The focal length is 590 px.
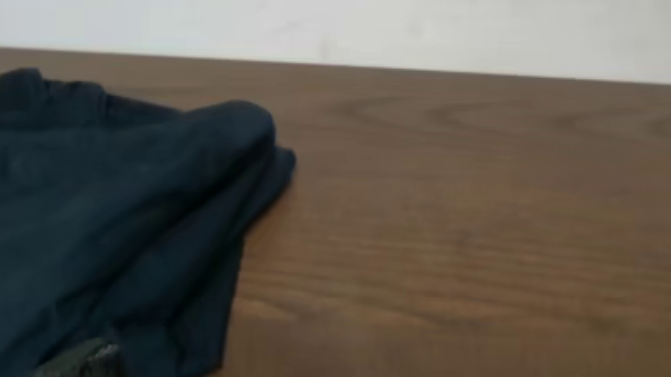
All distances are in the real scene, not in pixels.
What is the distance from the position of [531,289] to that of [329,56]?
35.8 cm

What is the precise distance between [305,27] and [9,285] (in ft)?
1.30

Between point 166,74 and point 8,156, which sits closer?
point 8,156

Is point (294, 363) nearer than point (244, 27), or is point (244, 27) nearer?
point (294, 363)

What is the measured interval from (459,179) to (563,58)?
9.54 inches

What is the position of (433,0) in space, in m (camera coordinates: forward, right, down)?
(0.566, 0.098, -0.186)

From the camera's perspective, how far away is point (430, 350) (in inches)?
12.01

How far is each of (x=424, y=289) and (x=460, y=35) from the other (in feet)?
1.09

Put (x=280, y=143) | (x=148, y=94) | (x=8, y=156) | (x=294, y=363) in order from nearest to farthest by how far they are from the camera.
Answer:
1. (x=294, y=363)
2. (x=8, y=156)
3. (x=280, y=143)
4. (x=148, y=94)

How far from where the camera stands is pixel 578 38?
1.868 feet

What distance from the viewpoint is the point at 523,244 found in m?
0.37

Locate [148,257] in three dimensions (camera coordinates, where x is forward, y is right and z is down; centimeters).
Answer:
(32.5, -9.7, 3.6)

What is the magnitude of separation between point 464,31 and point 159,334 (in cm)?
42.6

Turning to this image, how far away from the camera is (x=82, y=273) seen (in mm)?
289

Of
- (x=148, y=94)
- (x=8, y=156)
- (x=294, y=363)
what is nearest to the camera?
(x=294, y=363)

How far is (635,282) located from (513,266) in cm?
7.6

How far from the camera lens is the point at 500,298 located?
33.4 cm

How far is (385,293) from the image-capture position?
34.0 cm

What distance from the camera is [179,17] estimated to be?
605 mm

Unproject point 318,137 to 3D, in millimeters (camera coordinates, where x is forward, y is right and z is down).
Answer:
(488, -13, -42)

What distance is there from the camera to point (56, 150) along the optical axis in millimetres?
366

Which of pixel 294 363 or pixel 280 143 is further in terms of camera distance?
pixel 280 143

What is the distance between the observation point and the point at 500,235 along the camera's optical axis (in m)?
0.38
